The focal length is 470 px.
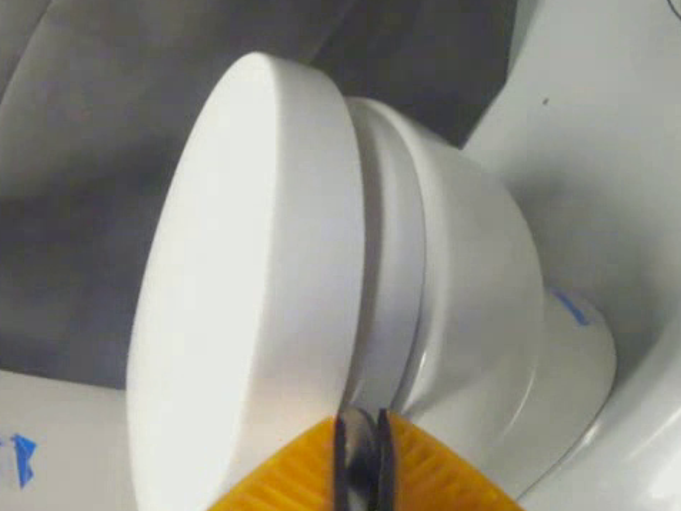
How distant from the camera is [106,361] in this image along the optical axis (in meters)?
0.804

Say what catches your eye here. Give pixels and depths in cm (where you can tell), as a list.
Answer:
- toilet bowl [481, 287]
- black cloth wall [72, 43]: 50.2 cm
- cistern [16, 474]: 33.7 cm
- toilet lid [243, 287]

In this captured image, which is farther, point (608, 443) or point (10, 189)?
point (10, 189)

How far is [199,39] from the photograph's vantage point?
558mm

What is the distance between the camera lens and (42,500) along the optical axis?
329mm

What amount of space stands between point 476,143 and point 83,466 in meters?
0.792

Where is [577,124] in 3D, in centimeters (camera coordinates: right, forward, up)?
(33.9, 58.8, 21.5)

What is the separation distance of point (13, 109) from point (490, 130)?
758 millimetres

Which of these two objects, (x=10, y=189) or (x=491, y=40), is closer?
(x=10, y=189)

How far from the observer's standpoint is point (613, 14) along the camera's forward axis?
21.53 inches

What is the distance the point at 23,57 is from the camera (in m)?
0.484

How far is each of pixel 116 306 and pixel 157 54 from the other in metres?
0.482

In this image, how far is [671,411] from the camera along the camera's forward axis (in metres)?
0.345

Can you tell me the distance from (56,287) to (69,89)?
0.378 meters

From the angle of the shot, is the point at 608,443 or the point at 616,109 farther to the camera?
the point at 616,109

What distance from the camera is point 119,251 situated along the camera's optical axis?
2.303ft

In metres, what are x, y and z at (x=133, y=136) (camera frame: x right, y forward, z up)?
(-0.298, 0.607, 0.194)

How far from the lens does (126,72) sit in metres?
0.552
